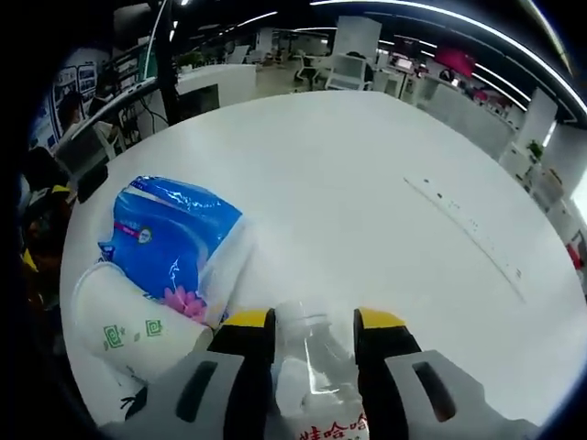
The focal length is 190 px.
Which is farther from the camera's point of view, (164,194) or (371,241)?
(371,241)

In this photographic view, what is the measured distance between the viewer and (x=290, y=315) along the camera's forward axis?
0.446 feet

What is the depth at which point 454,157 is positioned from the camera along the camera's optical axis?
1.233 ft

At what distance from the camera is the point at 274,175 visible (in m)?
0.24

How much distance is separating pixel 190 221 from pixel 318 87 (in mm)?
3626

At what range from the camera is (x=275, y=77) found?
144.22 inches

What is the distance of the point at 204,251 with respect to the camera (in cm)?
10.8

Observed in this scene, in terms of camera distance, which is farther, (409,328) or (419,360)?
(409,328)

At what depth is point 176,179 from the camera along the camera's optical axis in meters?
0.22

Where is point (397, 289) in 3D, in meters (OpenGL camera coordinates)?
(0.077, -0.060, -0.159)

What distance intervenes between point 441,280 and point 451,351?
0.258 ft

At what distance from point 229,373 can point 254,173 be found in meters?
0.23

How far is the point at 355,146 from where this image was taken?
312mm

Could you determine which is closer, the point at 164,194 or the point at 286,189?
the point at 164,194

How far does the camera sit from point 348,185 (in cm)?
24.0

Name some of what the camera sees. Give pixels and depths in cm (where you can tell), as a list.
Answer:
- white paper cup (124, 316)
- blue tissue pack (170, 240): 11.4 cm
- white table (385, 174): 26.8 cm
- clear water bottle (312, 371)

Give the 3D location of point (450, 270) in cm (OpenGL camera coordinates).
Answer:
(15.5, -5.3, -17.4)

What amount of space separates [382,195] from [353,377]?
0.20 metres
